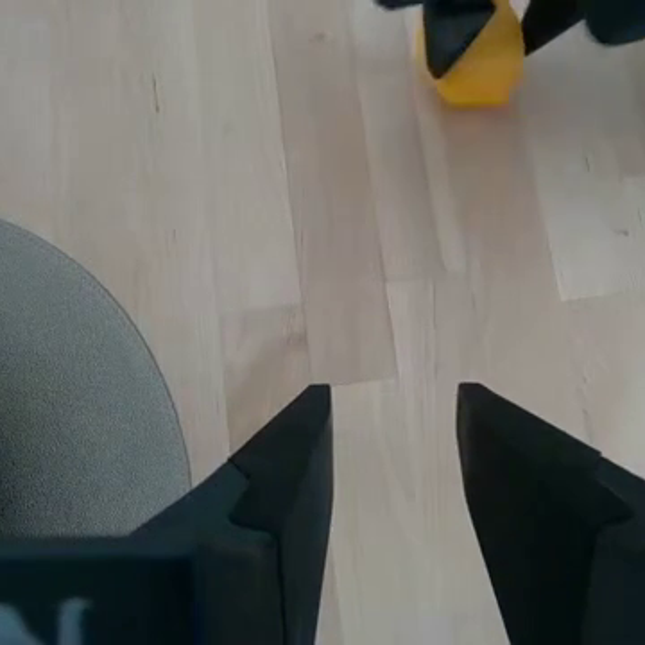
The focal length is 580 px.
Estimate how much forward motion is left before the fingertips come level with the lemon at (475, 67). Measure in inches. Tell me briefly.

Still 9.5 inches.

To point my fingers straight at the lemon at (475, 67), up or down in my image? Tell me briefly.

Needs to go up.

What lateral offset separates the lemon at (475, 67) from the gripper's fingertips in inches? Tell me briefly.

Close to 2.5 inches to the right.

